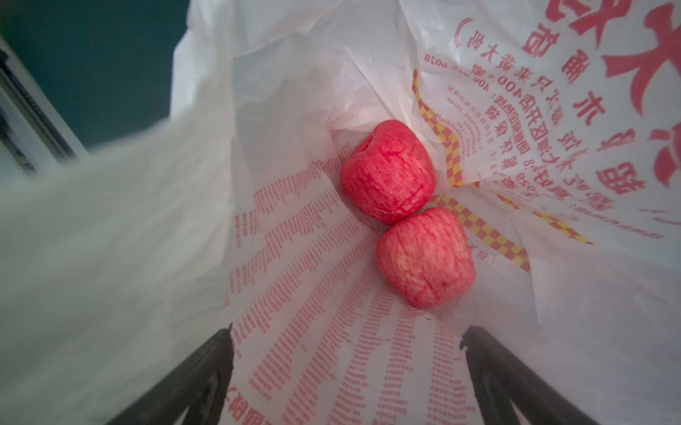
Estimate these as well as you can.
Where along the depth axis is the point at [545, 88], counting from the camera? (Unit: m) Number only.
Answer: 0.122
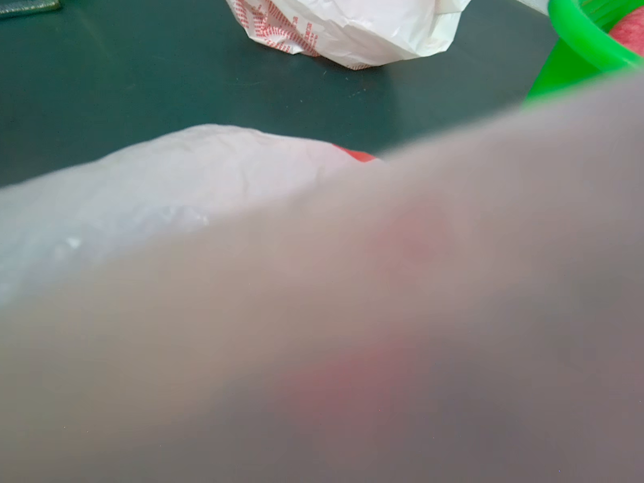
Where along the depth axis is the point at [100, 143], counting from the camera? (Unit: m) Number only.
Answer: 0.197
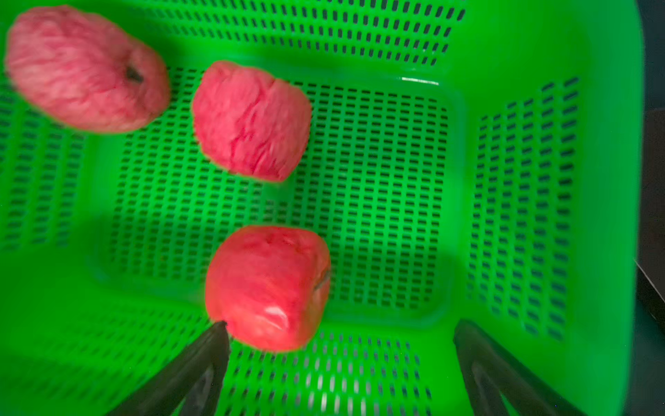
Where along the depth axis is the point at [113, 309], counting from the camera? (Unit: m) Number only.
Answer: 0.172
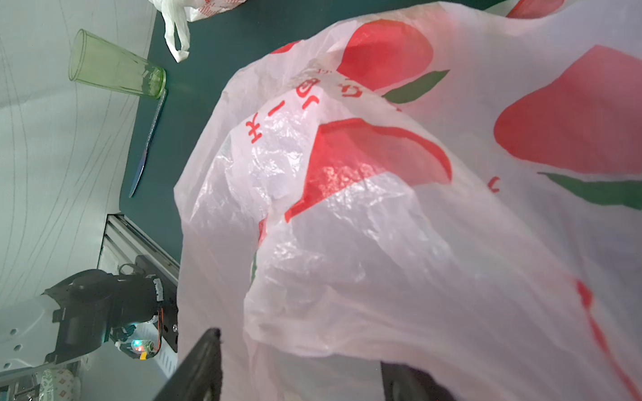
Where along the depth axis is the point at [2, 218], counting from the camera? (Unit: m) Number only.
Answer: 0.518
